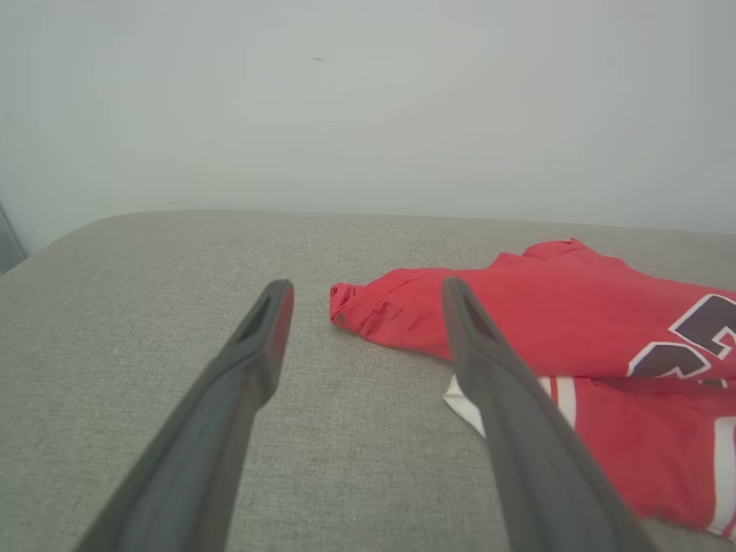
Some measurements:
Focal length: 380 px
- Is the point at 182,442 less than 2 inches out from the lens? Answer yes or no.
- no
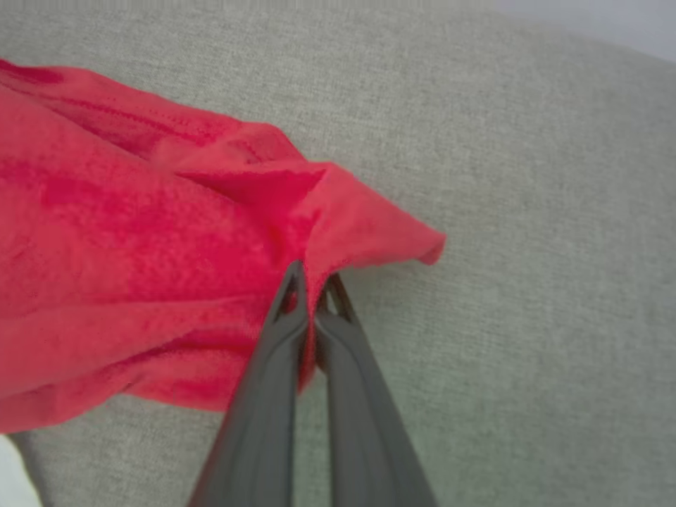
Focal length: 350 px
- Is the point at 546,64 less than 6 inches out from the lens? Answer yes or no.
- no
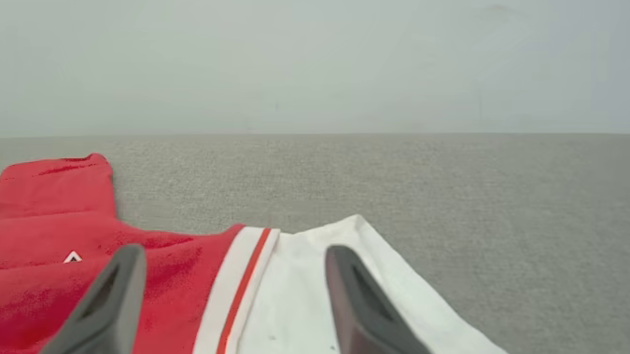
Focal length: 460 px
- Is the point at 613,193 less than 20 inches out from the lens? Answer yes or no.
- yes
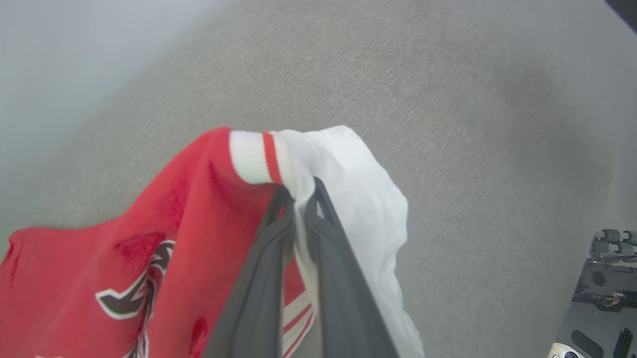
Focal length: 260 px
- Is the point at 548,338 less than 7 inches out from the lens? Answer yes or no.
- no
